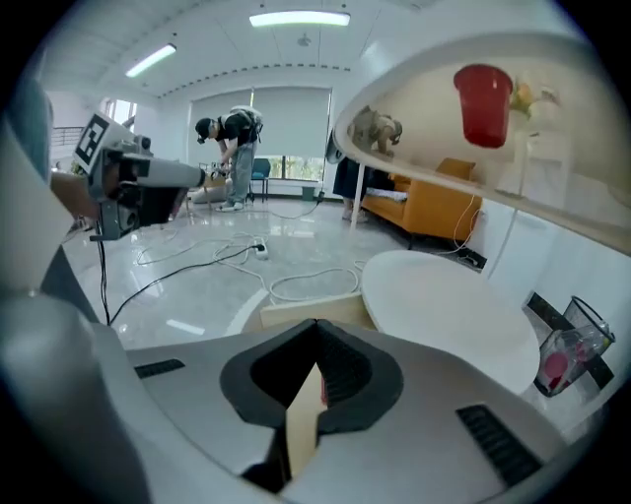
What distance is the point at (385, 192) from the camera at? 46.5 in from the camera.
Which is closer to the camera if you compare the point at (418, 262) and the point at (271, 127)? The closer one is the point at (418, 262).
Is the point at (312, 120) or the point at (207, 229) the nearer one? The point at (207, 229) is closest.
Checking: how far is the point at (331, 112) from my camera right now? About 100.1 in.
